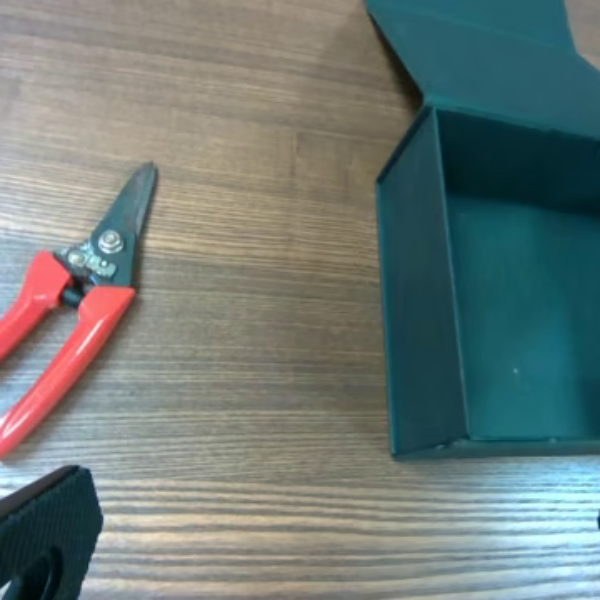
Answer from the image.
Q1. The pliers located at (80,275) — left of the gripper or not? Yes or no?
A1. Yes

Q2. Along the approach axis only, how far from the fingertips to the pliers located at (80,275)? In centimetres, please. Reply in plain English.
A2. The approach depth from the fingertips to the pliers located at (80,275) is about 18 cm.

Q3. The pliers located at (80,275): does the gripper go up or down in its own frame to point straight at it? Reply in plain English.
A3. For pointing at the pliers located at (80,275), the required vertical shift in gripper coordinates is down.

